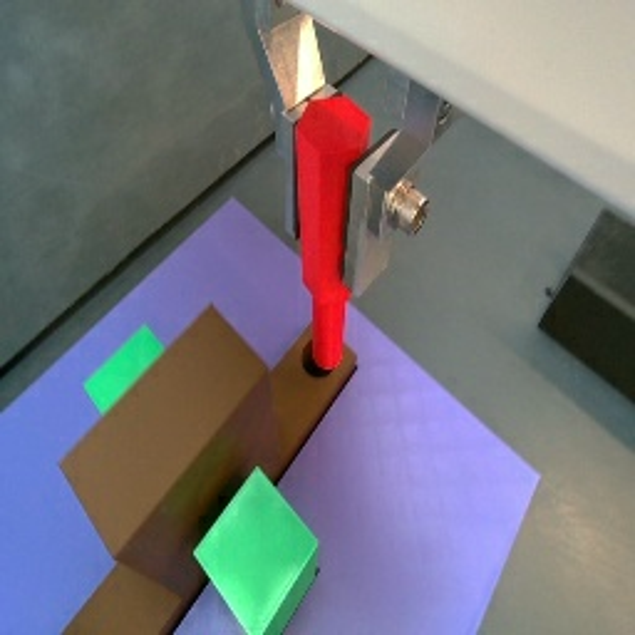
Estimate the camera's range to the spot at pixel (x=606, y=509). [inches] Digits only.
9.4
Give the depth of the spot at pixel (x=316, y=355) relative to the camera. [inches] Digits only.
7.5
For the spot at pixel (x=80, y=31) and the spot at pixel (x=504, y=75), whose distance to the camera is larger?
spot at pixel (x=80, y=31)
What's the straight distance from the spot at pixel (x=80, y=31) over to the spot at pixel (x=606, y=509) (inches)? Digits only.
17.4
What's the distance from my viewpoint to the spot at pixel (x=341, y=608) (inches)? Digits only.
6.6
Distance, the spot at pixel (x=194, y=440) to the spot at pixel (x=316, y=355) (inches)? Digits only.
3.3
